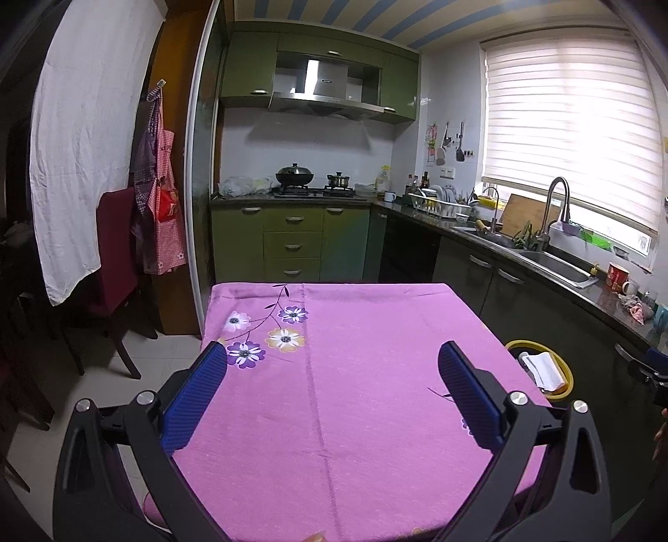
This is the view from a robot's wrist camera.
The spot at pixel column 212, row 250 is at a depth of 1866 mm.
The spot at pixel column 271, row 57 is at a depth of 1461 mm.
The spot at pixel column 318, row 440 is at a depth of 270 mm.
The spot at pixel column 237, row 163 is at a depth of 2063 mm.
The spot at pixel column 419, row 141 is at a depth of 2042 mm.
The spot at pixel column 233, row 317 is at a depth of 508 mm.
